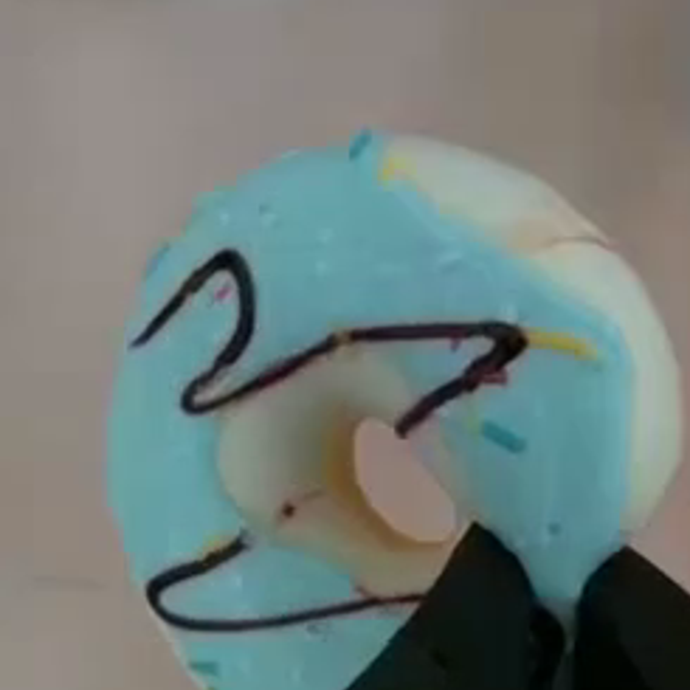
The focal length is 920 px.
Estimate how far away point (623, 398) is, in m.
0.090
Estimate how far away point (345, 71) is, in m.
0.218
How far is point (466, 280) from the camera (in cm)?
9.2
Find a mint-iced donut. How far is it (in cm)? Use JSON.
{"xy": [387, 285], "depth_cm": 9.4}
